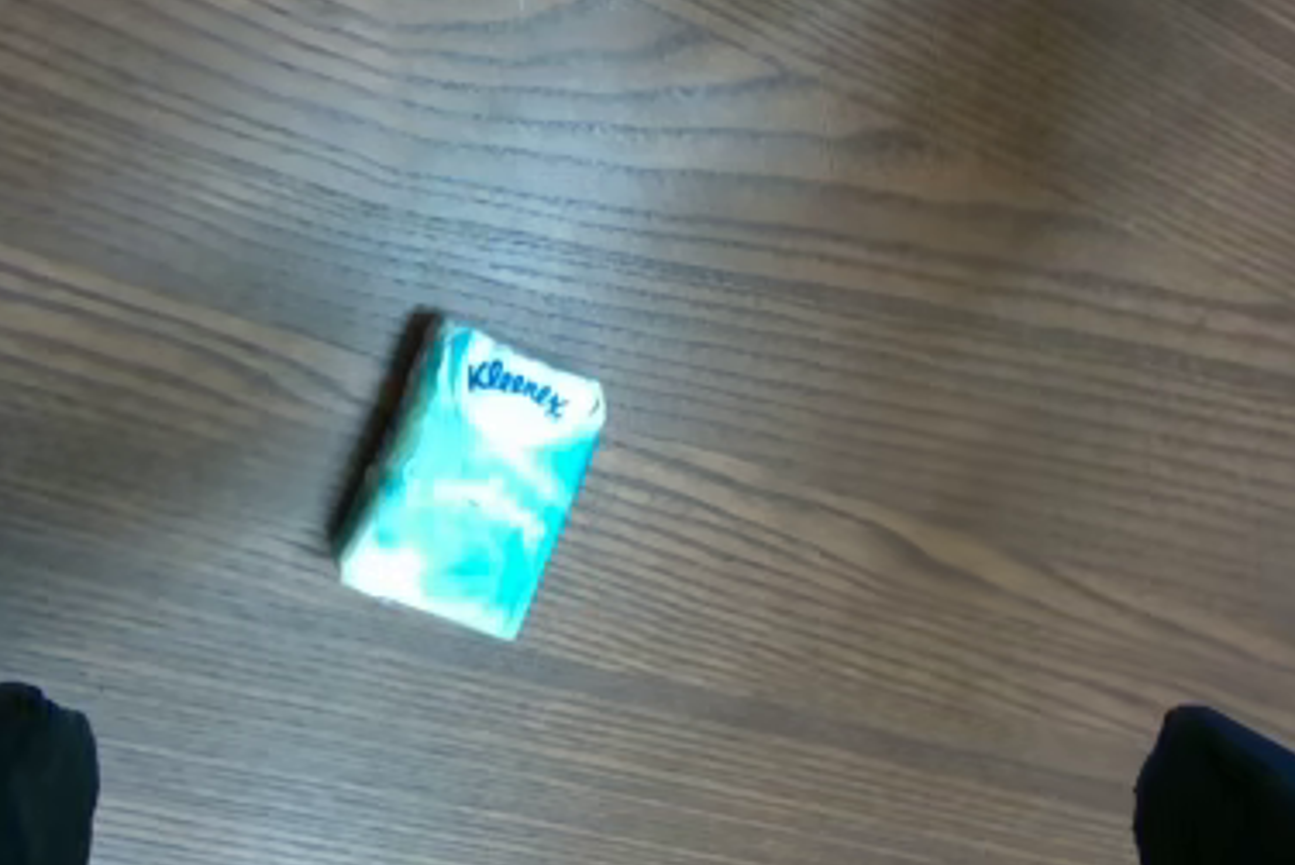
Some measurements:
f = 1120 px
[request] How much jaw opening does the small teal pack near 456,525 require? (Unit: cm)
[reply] Around 5.1 cm across.
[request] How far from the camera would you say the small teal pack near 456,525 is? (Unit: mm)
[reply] I'd say 296 mm.
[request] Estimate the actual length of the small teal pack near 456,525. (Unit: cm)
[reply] close to 7.2 cm
